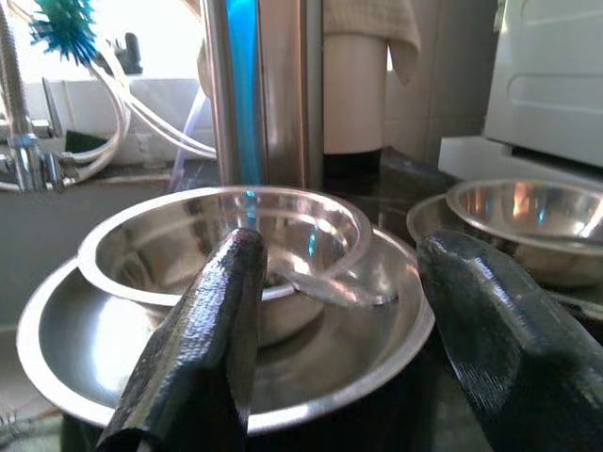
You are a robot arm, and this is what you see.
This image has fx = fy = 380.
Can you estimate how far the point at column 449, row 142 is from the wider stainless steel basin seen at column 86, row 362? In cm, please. 55.0 cm
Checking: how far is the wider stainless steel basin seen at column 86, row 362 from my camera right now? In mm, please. 161 mm
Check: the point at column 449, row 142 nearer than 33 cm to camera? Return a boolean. false
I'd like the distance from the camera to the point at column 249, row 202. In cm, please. 24.2 cm
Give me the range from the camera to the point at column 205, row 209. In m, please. 0.234 m
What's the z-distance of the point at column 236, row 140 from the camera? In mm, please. 361 mm
